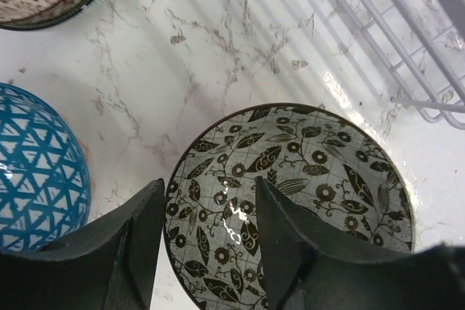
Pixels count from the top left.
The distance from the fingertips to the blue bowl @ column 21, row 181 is 15.2 cm.
